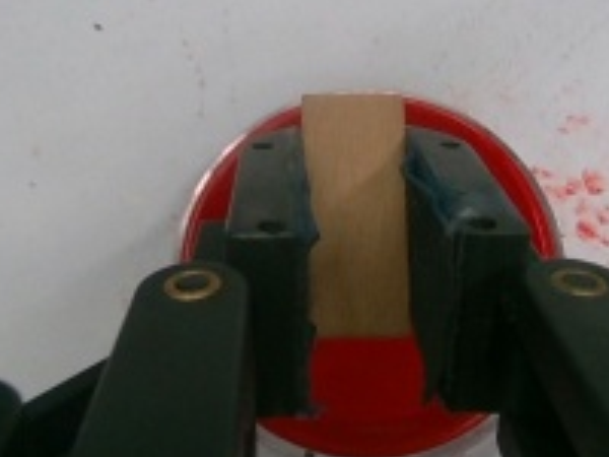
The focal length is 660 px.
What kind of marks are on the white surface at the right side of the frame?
Red smudges and spots
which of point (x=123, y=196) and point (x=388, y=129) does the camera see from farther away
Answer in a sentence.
As for point (x=123, y=196) and point (x=388, y=129), the farther away is point (x=123, y=196).
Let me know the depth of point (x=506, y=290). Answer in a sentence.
As far as I can tell, point (x=506, y=290) is 83 mm from the camera.
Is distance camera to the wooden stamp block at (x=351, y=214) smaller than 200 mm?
Yes.
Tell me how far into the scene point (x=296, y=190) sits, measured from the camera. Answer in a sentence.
Point (x=296, y=190) lies at roughly 92 mm from the camera.
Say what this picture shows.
A dark two-jaw gripper is holding a wooden block over a round red dish on a white surface.
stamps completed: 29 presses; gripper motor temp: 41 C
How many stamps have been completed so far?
29 presses
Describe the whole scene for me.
Two dark gripper jaws come up from the bottom of the frame and pinch a light brown wooden block between them. Behind it is a round container with a clear rim and a red interior. The white surface around it has red smudges on the right and a few small dark specks on the left.
